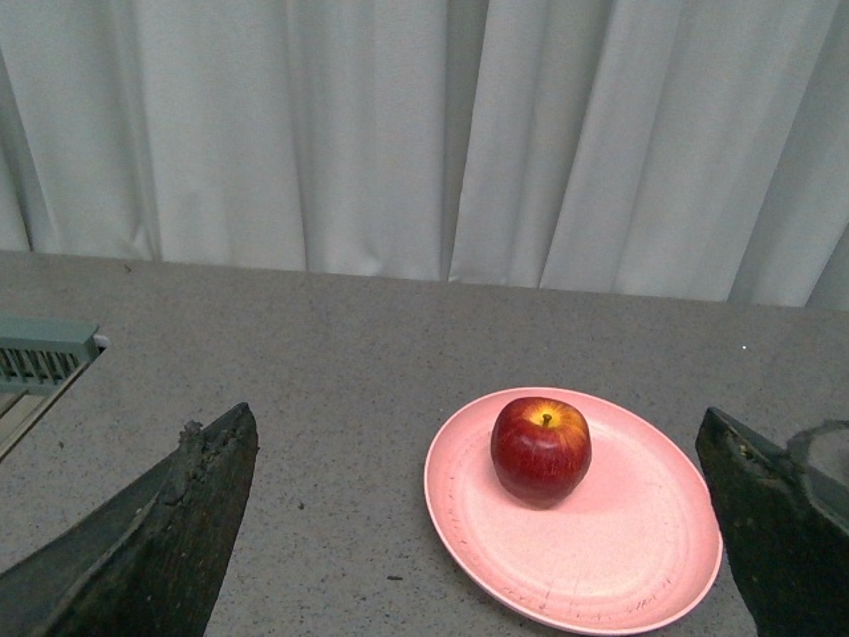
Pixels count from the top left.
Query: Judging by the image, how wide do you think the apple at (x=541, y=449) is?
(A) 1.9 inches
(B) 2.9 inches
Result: B
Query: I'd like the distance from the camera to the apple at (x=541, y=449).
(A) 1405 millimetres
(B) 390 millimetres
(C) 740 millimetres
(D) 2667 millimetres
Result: B
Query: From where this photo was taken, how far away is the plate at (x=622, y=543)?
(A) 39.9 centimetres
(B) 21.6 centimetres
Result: A
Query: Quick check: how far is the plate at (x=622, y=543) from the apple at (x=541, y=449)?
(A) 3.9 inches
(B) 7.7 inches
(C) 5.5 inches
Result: A
